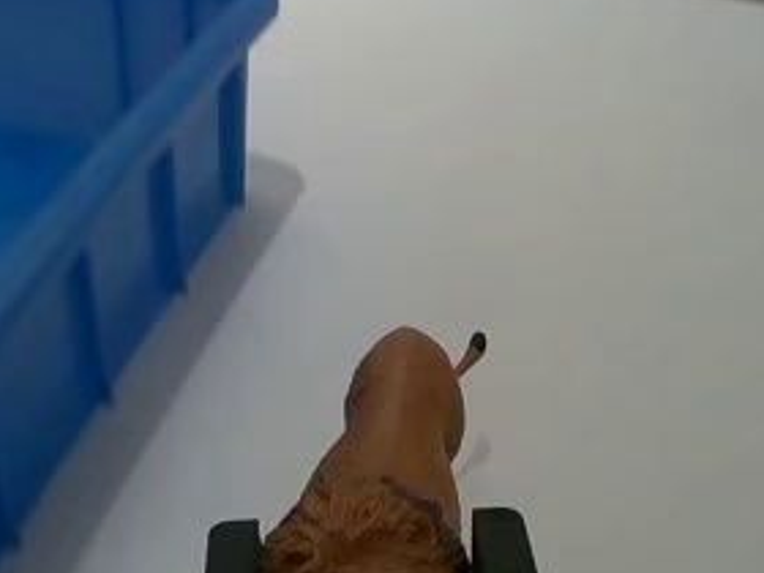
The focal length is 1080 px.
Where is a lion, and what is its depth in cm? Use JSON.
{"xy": [388, 446], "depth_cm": 17.3}
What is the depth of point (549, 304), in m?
0.328
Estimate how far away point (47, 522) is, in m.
0.255
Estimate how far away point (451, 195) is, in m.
0.367
